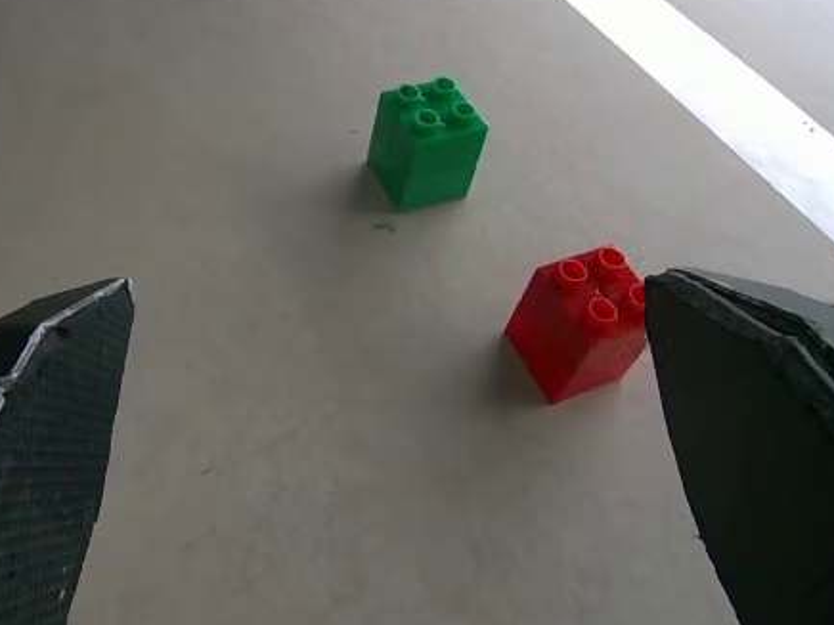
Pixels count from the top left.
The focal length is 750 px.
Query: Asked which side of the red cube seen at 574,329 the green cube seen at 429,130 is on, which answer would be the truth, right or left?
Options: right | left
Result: left
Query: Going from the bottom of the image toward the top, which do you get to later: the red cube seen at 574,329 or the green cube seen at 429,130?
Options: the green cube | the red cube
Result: the green cube
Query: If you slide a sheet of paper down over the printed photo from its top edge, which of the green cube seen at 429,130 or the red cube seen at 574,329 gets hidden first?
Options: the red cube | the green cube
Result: the green cube
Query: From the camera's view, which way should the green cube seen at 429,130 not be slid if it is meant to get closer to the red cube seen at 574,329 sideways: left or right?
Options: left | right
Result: left
